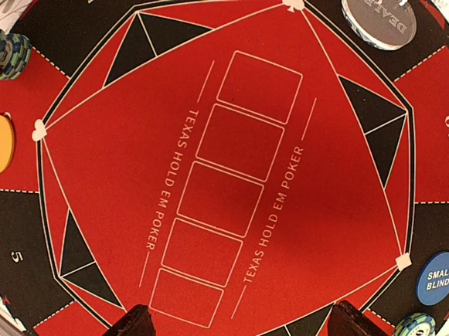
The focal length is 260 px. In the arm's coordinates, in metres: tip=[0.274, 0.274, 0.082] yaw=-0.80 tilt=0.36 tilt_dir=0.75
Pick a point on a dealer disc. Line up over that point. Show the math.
Dealer disc: pixel (385, 23)
Going straight down, the gripper lands at: (239, 257)
Error right in the picture: about 0.107 m
Error up in the picture: about 0.159 m
Picture right, in the arm's axes = (cos(yaw), sin(yaw)) = (cos(-0.80), sin(-0.80)) = (0.697, -0.717)
Picture up, in the arm's axes = (-sin(yaw), cos(yaw)) = (0.717, 0.697)
Move = error right * picture right + error up * picture up = 0.107 * (0.697, -0.717) + 0.159 * (0.717, 0.697) = (0.189, 0.034) m
New position = tip + move = (0.274, 0.274) + (0.189, 0.034) = (0.463, 0.308) m
Length of the move = sqrt(0.189^2 + 0.034^2) = 0.192 m
Lined up already (within 0.02 m)? 0.192 >= 0.02, so no
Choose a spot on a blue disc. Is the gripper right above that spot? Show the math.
Blue disc: pixel (438, 276)
Going straight down, the gripper lands at: (239, 257)
Error right in the picture: about 0.164 m
Error up in the picture: about -0.032 m
Picture right, in the arm's axes = (cos(yaw), sin(yaw)) = (cos(-0.80), sin(-0.80)) = (0.697, -0.717)
Picture up, in the arm's axes = (-sin(yaw), cos(yaw)) = (0.717, 0.697)
Move = error right * picture right + error up * picture up = 0.164 * (0.697, -0.717) + (-0.032) * (0.717, 0.697) = (0.091, -0.140) m
New position = tip + move = (0.274, 0.274) + (0.091, -0.140) = (0.365, 0.134) m
Length of the move = sqrt(0.091^2 + (-0.140)^2) = 0.167 m
Lined up (within 0.02 m)? 0.167 >= 0.02, so no
